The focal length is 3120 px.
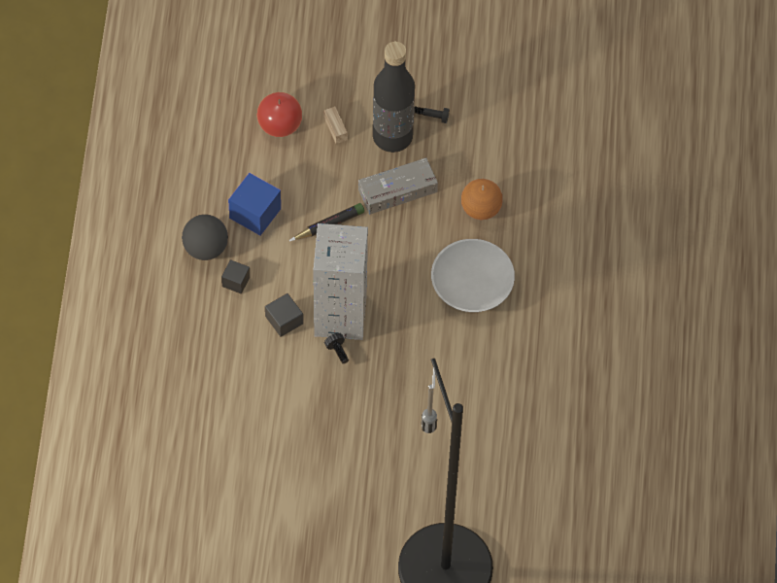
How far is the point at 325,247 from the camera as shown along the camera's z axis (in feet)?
14.11

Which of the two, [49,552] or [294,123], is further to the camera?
[294,123]

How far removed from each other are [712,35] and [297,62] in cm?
62.8

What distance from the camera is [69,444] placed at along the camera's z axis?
437.4 centimetres

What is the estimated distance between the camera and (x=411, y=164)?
4565mm

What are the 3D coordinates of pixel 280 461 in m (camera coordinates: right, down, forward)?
(-0.152, 0.237, 4.367)

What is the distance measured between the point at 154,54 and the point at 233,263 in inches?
15.60

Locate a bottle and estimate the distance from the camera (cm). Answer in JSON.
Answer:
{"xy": [393, 101], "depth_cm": 448.5}

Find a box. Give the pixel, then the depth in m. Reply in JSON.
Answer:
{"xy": [340, 281], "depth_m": 4.309}

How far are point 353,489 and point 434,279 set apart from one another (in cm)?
34.2

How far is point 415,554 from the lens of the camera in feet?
14.07

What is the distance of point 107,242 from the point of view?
14.858ft

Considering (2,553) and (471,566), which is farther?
(2,553)

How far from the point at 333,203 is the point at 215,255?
20.3cm

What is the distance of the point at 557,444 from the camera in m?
4.38

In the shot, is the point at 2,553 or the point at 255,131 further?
the point at 2,553

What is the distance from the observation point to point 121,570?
4.28m

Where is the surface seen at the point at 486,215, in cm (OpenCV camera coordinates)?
(14.1, -11.0, 452.2)

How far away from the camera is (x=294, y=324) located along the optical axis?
4.45 meters
